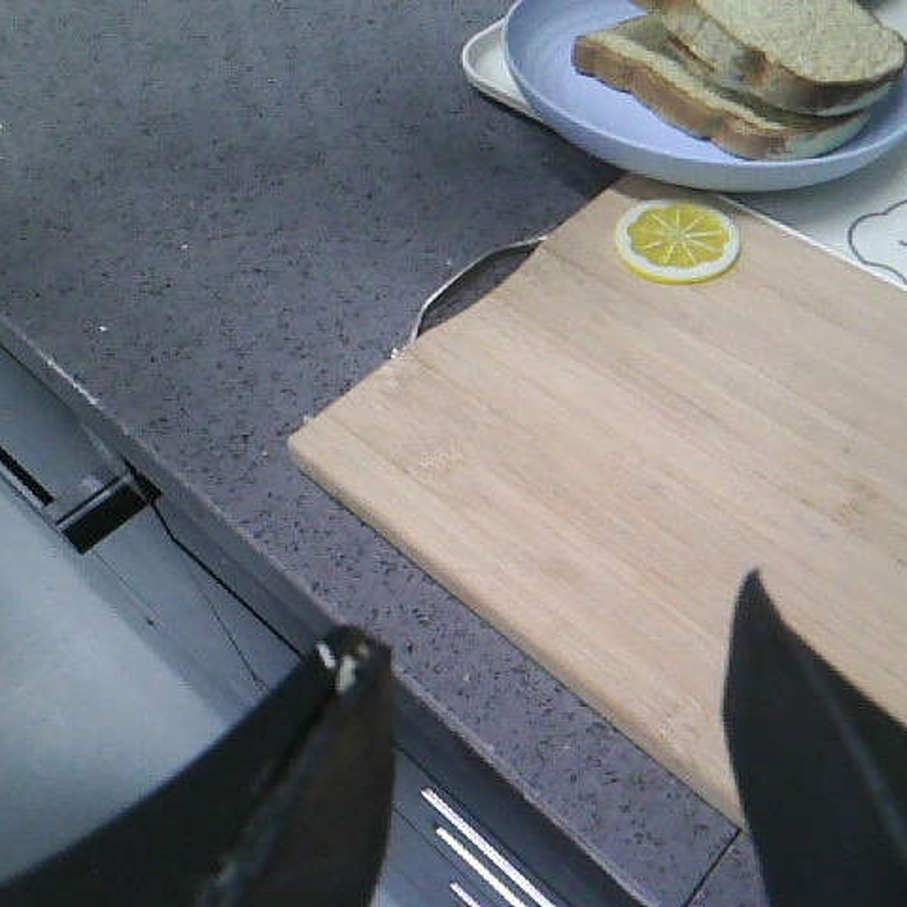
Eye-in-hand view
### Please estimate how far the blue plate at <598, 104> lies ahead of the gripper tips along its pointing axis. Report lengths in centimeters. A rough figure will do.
Only counting the approach direction, the blue plate at <598, 104> is forward of the fingertip plane by 44 cm.

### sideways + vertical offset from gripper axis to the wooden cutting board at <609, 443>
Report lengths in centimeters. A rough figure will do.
To center the wooden cutting board at <609, 443> on the tool axis, the gripper moves 2 cm to the right and 6 cm down.

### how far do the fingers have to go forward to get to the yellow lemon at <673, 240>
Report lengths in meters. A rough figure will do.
Looking down the gripper's axis, the fingertips are behind the yellow lemon at <673, 240> by 0.34 m.

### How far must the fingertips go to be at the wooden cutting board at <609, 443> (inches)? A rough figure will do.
The wooden cutting board at <609, 443> lies roughly 10 in from the fingertips.

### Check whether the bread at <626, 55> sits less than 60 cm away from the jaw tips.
yes

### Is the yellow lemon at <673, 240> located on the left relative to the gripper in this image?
no

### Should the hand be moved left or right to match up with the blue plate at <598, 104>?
To line up with the blue plate at <598, 104>, the gripper must shift right.

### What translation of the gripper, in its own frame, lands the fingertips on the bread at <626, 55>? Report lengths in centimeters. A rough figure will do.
The TCP reaches the bread at <626, 55> after a tool-frame translation of 4 cm to the right, 8 cm up and 44 cm forward.

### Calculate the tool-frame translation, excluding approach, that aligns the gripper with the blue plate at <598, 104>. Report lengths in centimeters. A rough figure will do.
The alignment correction needed for the blue plate at <598, 104> in the end effector's frame is 3 cm to the right and 6 cm up.

